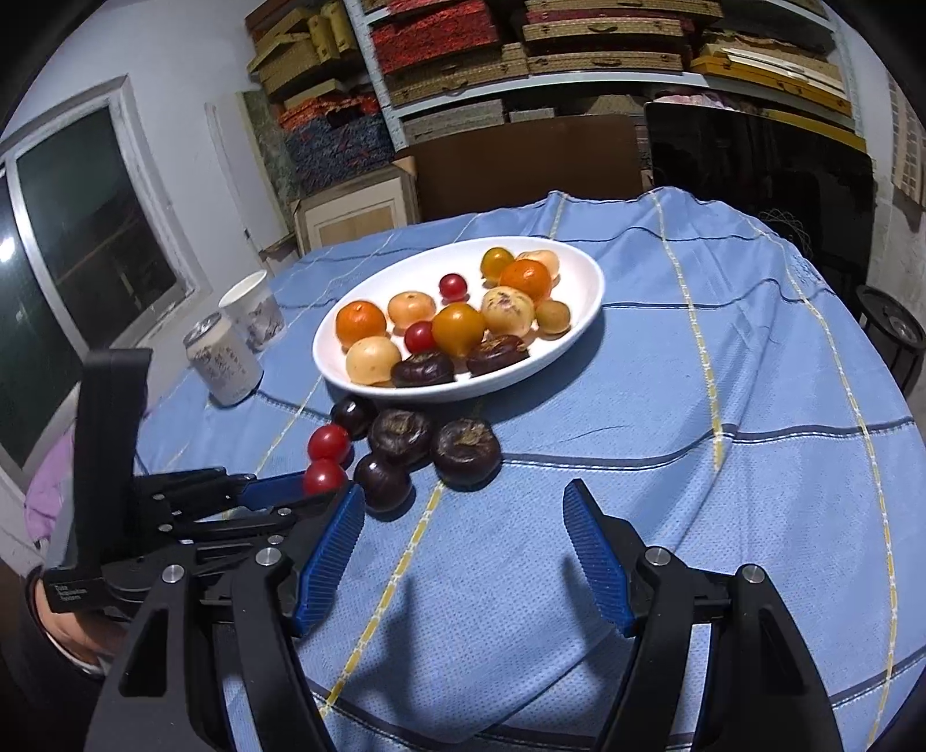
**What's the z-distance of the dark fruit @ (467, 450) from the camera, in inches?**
The dark fruit @ (467, 450) sits about 7 in away.

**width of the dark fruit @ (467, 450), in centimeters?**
My estimate is 4 cm.

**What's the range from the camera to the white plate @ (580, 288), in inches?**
11 in.

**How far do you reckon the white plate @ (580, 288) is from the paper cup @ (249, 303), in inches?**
Close to 14 in.

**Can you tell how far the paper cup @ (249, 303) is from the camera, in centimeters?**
It's about 36 cm away.

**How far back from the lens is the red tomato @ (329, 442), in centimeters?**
Depth: 21 cm.

